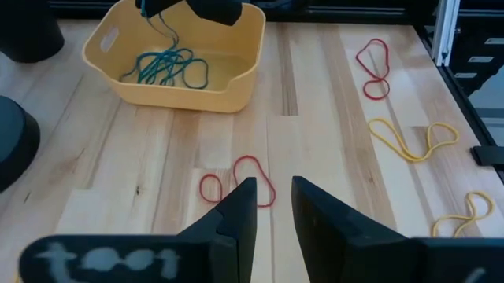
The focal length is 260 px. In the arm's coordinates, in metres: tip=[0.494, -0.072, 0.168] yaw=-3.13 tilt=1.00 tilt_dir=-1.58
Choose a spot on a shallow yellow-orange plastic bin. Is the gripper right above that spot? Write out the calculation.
Shallow yellow-orange plastic bin: at (224, 44)
Going straight down, the gripper lands at: (258, 269)
Error right in the picture ≈ -0.050 m
Error up in the picture ≈ 0.310 m
Picture right, in the arm's axes = (cos(yaw), sin(yaw)) = (cos(-3.13), sin(-3.13)) = (-1.000, -0.012)
Picture up, in the arm's axes = (-sin(yaw), cos(yaw)) = (0.012, -1.000)
Move = error right × picture right + error up × picture up = -0.050 × (-1.000, -0.012) + 0.310 × (0.012, -1.000) = (0.054, -0.309) m
Goal = tip + move = (0.494, -0.072) + (0.054, -0.309) = (0.548, -0.381) m
Distance to move = √(0.054² + (-0.309)²) = 0.314 m
Lined up (within 0.02 m)? 0.314 ≥ 0.02, so no
